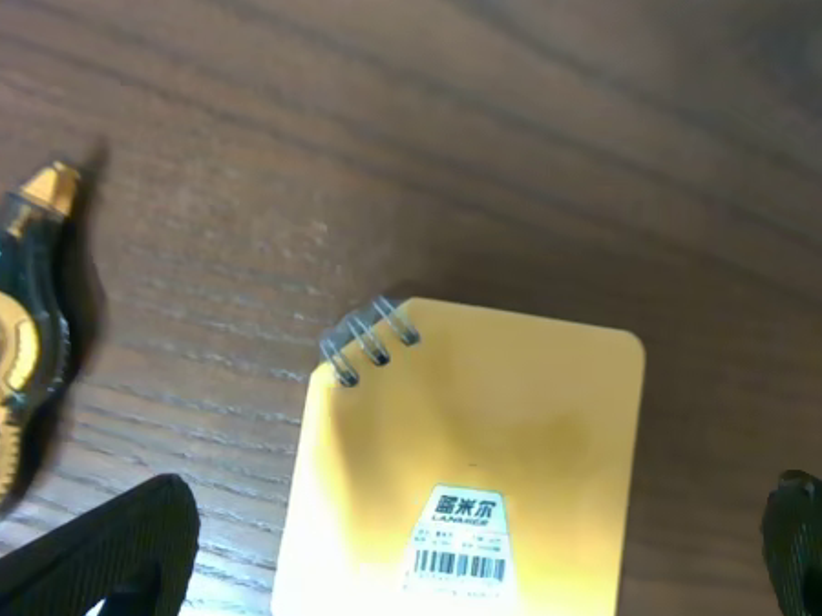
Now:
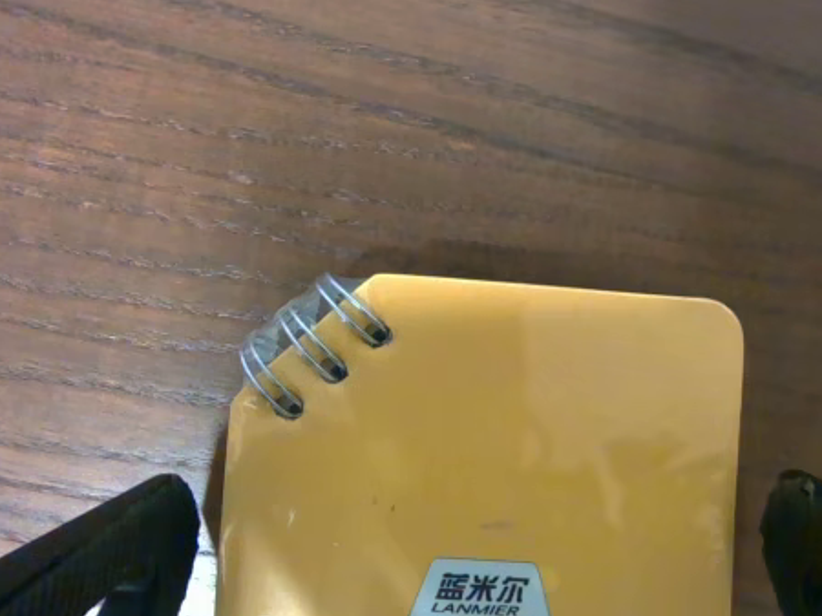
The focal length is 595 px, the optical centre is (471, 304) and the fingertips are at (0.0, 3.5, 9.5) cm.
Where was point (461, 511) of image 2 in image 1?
[456, 455]
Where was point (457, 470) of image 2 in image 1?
[455, 428]
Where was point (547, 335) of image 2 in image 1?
[519, 346]
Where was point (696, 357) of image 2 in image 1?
[613, 369]
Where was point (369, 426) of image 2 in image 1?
[401, 396]
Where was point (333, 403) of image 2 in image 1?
[378, 378]
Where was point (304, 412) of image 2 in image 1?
[358, 383]
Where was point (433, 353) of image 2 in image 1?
[447, 352]
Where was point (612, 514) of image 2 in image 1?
[553, 465]
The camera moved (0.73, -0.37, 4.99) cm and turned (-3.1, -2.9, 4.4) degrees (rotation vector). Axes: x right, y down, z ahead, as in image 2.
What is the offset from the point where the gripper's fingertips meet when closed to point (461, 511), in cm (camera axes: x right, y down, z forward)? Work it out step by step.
In image 1: (456, 455)
Lens distortion: small
Without the rotation = (456, 455) rotated by (3.1, 2.9, -4.4) degrees = (496, 421)
Shift in y = 421 − 511 = -90 px
Pixels from centre = 421 − 304 = 117 px
Depth = (focal length × move down − pixels from centre × move ahead) ÷ shift = (595 × (-0.37) − 117 × 4.99) ÷ (-90) = (-220.15 − 583.83) ÷ (-90) = -803.98 ÷ (-90) = 8.9 cm
Right of the camera = (x − centre x) × depth ÷ focal length = (461 − 471) × 8.9 ÷ 595 = -0.1 cm
Down from the camera = (y − centre y) × depth ÷ focal length = (511 − 304) × 8.9 ÷ 595 = 3.1 cm
From the fingertips = (right, down, depth) − fingertips = (-0.1, 3.1, 8.9) − (0.0, 3.5, 9.5) = (-0.1, -0.4, -0.6) cm
Is that point where the fingertips would close? yes
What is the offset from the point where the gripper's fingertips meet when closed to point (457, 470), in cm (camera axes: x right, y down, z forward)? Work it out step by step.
In image 1: (455, 428)
Lens distortion: small
Without the rotation = (455, 428) rotated by (3.1, 2.9, -4.4) degrees = (493, 395)
Shift in y = 395 − 470 = -75 px
Pixels from centre = 395 − 304 = 91 px
Depth = (focal length × move down − pixels from centre × move ahead) ÷ shift = (595 × (-0.37) − 91 × 4.99) ÷ (-75) = (-220.15 − 454.09) ÷ (-75) = -674.24 ÷ (-75) = 9.0 cm
Right of the camera = (x − centre x) × depth ÷ focal length = (457 − 471) × 9.0 ÷ 595 = -0.2 cm
Down from the camera = (y − centre y) × depth ÷ focal length = (470 − 304) × 9.0 ÷ 595 = 2.5 cm
From the fingertips = (right, down, depth) − fingertips = (-0.2, 2.5, 9.0) − (0.0, 3.5, 9.5) = (-0.2, -1.0, -0.5) cm
Is that point where the fingertips would close? maybe
